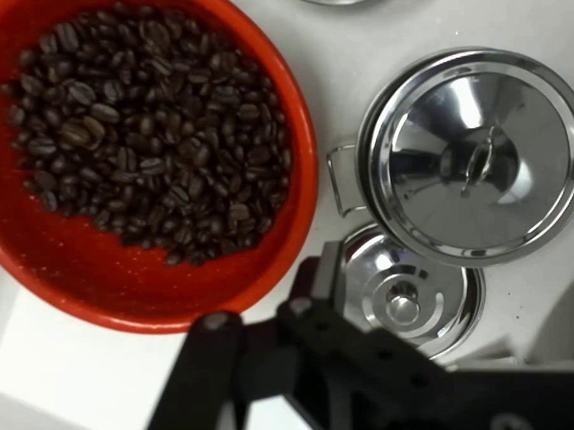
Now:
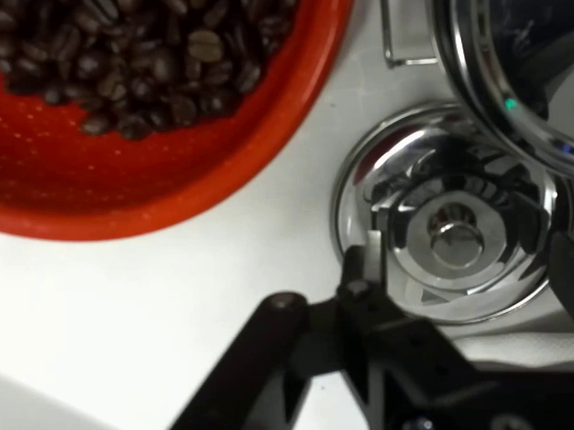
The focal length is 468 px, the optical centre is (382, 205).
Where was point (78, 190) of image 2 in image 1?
[171, 303]
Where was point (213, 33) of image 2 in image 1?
[243, 204]
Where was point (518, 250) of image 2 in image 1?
[443, 309]
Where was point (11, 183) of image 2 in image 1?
[133, 303]
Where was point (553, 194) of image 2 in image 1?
[459, 271]
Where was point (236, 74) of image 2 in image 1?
[257, 224]
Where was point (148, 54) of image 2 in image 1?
[207, 218]
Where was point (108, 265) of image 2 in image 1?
hidden
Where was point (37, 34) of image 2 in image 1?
[140, 211]
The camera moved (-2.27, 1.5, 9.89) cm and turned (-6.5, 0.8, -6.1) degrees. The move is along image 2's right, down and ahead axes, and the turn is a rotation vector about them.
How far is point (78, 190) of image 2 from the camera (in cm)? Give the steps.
Match in image 1: (171, 303)
Lens distortion: small
Without the rotation = (171, 303) rotated by (6.5, -0.8, 6.1) degrees = (160, 226)
Shift in x = 160 − 78 = 82 px
Pixels from centre = 160 − 382 = -222 px
Depth = (focal length × move right − pixels from centre × move ahead) ÷ shift = (468 × (-2.27) − (-222) × 9.89) ÷ 82 = (-1062.36 − (-2195.58)) ÷ 82 = 1133.22 ÷ 82 = 13.8 cm
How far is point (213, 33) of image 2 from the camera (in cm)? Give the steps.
Match in image 1: (243, 204)
Lens distortion: small
Without the rotation = (243, 204) rotated by (6.5, -0.8, 6.1) degrees = (238, 135)
Shift in y = 135 − 33 = 102 px
Pixels from centre = 135 − 205 = -70 px
Depth = (focal length × move down − pixels from centre × move ahead) ÷ shift = (468 × 1.5 − (-70) × 9.89) ÷ 102 = (702 − (-692.3)) ÷ 102 = 1394.3 ÷ 102 = 13.7 cm
